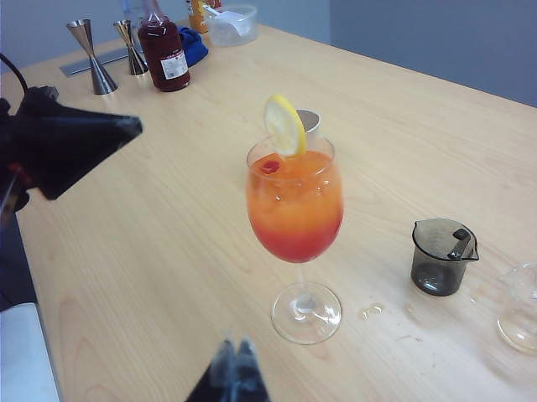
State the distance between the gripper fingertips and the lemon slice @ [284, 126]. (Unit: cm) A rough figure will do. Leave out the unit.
22
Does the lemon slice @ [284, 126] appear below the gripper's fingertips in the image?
no
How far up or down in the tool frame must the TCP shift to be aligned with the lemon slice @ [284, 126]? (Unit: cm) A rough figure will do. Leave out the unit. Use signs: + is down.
2
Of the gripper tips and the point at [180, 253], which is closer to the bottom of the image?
the gripper tips
